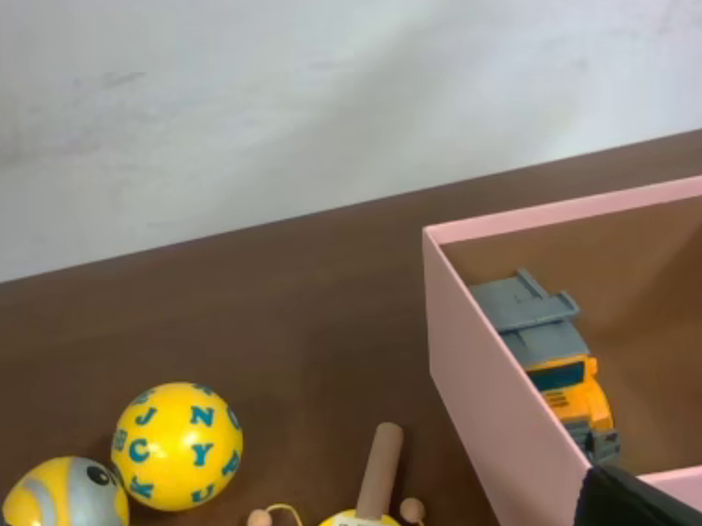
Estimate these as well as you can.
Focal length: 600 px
Operator: If this photo were flipped vertically, top to bottom, would the wooden handle be on the right or left side of the ball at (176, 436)?
Robot: Right.
Operator: If your gaze crosses the photo side to side and lands on the ball later than the wooden handle, which edge is it heading toward, left or right?
Robot: Left.
